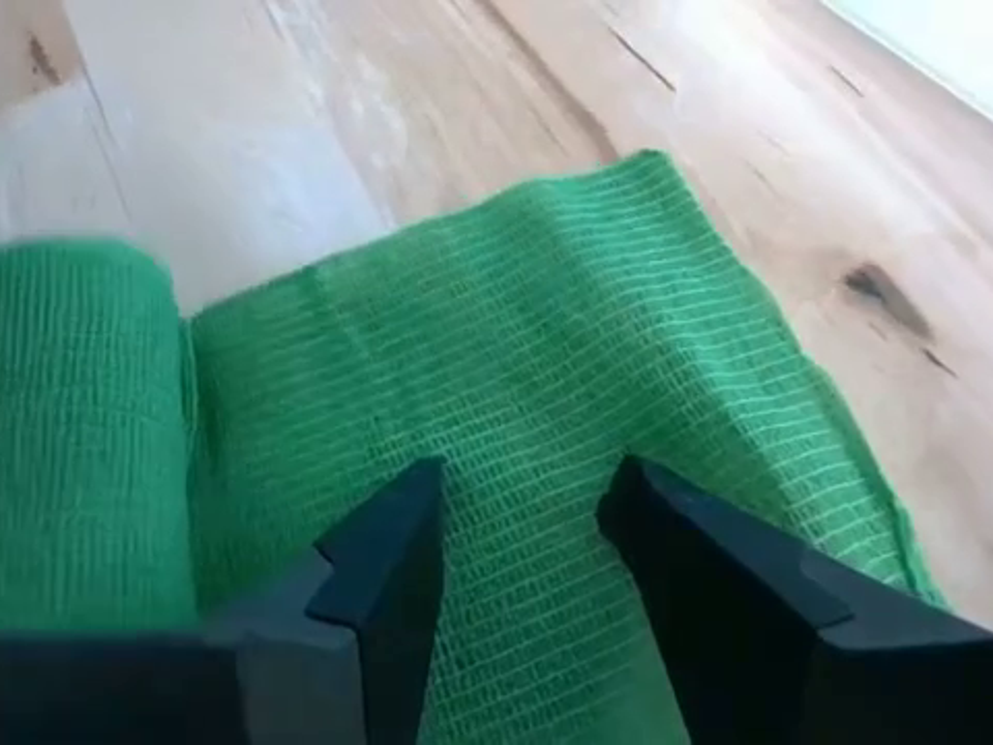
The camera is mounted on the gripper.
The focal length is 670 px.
**Question:** Depth estimate for the small roll at pixel (38, 541), please. (Unit: centimetres)
**Answer:** 8.5 cm

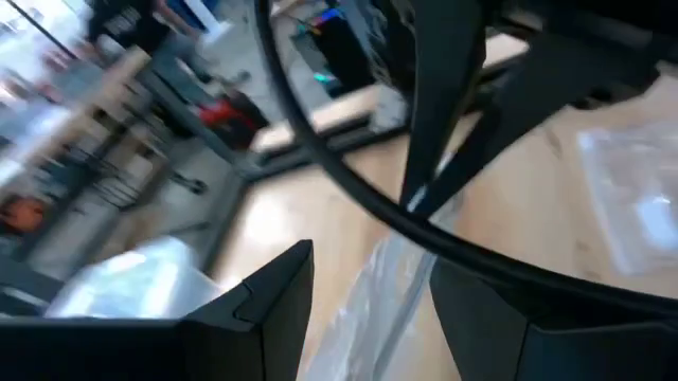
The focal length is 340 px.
**Question:** Depth estimate for the plastic bag at pixel (629, 157), please. (Unit: centimetres)
**Answer:** 32.1 cm

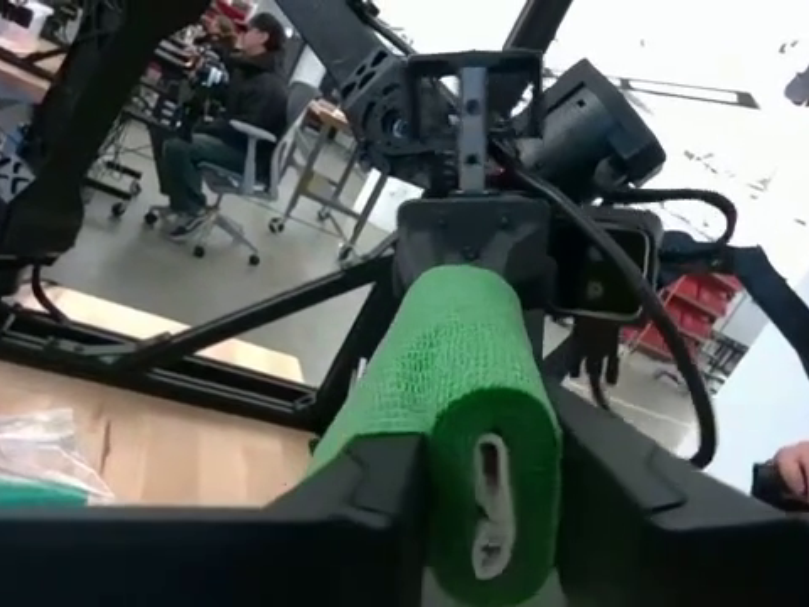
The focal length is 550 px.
**Question:** Depth estimate for the green woven bandage roll at pixel (449, 386), please. (Unit: centimetres)
**Answer:** 7.9 cm

